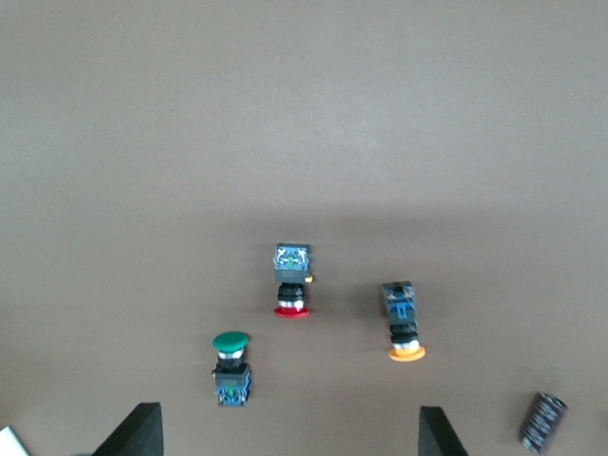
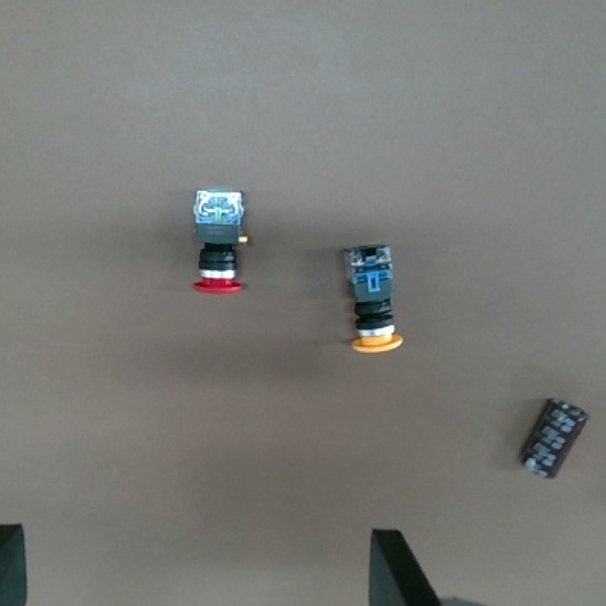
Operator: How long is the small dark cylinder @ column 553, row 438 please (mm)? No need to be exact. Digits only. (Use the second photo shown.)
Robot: 66
